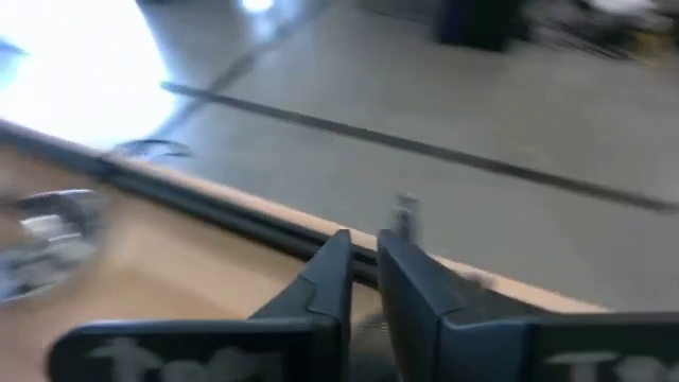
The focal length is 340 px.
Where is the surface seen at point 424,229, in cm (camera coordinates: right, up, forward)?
(33.6, -15.9, 132.6)

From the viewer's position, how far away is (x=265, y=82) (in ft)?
6.666

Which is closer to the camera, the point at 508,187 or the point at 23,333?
the point at 23,333

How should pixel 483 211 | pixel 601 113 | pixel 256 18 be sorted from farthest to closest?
pixel 256 18, pixel 601 113, pixel 483 211

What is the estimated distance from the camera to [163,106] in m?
1.888

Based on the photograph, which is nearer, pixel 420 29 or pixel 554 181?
pixel 554 181

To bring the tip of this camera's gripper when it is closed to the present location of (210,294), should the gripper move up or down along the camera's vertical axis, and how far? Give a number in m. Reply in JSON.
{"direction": "down", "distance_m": 0.059}

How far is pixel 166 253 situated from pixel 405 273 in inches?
9.86

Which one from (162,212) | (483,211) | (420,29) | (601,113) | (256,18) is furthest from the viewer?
(256,18)

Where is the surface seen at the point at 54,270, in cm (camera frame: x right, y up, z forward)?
(-20.5, -5.9, 24.7)

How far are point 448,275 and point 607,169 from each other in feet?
6.092

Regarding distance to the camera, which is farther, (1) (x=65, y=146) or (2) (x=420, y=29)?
(2) (x=420, y=29)

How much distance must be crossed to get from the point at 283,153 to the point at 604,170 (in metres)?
1.435

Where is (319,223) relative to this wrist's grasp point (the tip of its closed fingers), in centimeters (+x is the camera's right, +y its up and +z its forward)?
(-2.4, -0.9, 16.7)

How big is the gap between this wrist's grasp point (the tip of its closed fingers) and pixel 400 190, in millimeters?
1372

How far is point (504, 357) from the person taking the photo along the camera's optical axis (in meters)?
0.043

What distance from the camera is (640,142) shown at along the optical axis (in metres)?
1.619

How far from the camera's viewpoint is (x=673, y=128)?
5.498 ft

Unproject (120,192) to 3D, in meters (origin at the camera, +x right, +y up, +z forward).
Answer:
(-0.201, -0.004, 0.318)

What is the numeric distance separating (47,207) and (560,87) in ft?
7.588

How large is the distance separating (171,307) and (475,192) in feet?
4.550

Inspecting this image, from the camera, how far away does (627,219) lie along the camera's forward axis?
1.333 meters

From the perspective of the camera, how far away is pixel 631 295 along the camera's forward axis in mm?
1132

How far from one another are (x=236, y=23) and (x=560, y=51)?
226.3 centimetres

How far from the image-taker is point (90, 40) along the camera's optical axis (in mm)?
2428

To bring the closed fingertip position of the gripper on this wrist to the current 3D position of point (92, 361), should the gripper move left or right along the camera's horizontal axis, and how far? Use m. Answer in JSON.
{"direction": "left", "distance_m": 0.035}

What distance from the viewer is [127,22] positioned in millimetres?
2612
